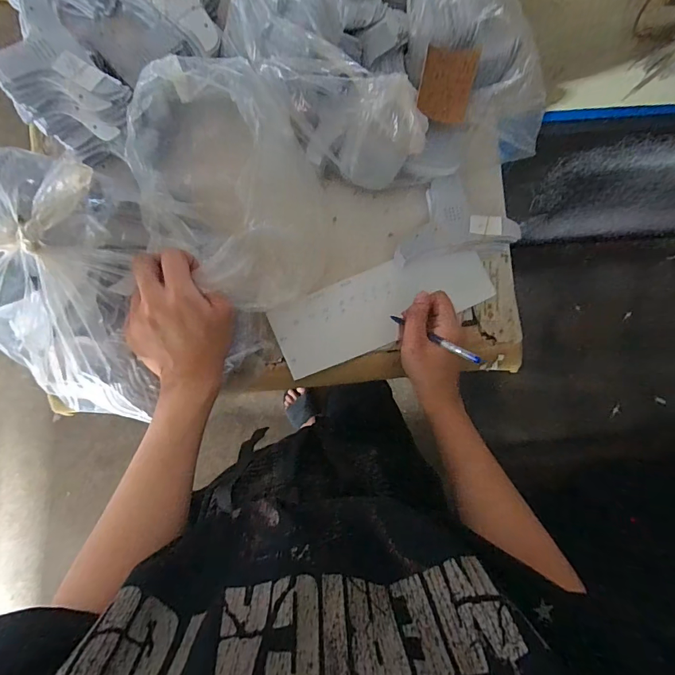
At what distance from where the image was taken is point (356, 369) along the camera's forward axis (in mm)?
543

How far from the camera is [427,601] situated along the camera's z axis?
273 millimetres

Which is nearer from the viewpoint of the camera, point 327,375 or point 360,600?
point 360,600

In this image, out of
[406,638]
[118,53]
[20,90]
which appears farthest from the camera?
[118,53]

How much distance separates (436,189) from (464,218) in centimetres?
5.1

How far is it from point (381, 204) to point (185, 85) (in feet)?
0.88

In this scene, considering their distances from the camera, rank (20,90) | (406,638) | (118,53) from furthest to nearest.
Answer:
(118,53) → (20,90) → (406,638)

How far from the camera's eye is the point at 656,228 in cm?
136.4

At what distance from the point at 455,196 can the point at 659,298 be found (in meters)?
1.42

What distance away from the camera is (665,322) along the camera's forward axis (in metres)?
1.51

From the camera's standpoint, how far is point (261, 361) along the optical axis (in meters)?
0.53

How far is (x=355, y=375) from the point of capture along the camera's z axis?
54.4 cm

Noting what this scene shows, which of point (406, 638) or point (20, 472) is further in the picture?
point (20, 472)

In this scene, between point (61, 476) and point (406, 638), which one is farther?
point (61, 476)

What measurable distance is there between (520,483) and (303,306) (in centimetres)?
120.0

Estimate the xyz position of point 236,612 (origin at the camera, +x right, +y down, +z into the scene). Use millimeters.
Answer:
(-65, 175, 263)

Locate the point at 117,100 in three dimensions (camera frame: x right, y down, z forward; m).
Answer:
(-0.223, -0.242, 0.420)

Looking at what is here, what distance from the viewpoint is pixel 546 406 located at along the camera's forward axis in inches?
54.53

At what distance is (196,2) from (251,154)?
24.6 cm

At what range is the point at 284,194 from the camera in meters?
0.45

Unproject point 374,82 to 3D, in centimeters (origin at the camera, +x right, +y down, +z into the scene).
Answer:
(3.7, -25.6, 41.5)

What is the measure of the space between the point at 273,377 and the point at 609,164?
95.4 cm

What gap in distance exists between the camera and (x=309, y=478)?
43.5cm
